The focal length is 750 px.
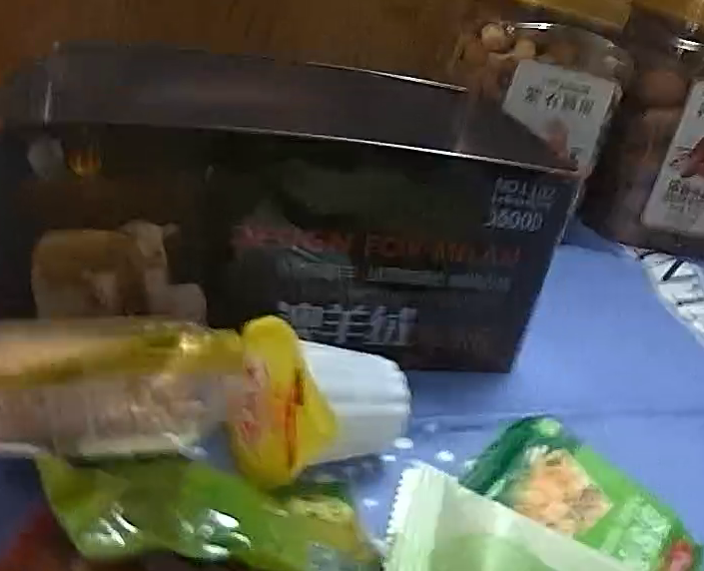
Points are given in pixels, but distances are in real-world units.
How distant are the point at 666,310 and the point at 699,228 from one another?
106 mm

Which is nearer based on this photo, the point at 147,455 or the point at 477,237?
the point at 147,455

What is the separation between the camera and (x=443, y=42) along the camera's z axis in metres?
0.47

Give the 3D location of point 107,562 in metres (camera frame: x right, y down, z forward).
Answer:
(-0.060, 0.061, 0.160)

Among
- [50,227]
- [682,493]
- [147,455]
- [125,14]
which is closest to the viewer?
[147,455]

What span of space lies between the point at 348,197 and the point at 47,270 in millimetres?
100

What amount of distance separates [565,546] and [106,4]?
389 millimetres

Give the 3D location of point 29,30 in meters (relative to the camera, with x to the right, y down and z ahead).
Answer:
(-0.192, -0.155, 0.389)

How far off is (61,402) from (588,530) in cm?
14.5

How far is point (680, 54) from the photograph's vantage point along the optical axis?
40.1 centimetres

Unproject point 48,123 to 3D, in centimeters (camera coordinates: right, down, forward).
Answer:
(-9.2, -5.2, 20.7)

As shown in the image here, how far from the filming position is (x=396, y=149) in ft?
0.78

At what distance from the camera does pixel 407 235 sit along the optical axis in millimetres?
252

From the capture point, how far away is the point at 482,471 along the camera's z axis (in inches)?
8.30

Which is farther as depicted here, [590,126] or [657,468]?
[590,126]

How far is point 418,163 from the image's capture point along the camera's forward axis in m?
0.24

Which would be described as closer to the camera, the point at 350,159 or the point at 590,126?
the point at 350,159

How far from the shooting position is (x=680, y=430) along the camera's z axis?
276 millimetres

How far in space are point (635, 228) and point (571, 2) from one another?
0.490 feet

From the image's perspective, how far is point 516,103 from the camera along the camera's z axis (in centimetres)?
39.0

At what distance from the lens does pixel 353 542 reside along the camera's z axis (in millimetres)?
186

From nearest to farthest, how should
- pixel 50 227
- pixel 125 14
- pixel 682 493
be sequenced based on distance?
pixel 50 227 → pixel 682 493 → pixel 125 14

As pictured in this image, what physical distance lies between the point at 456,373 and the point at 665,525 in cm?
10.4
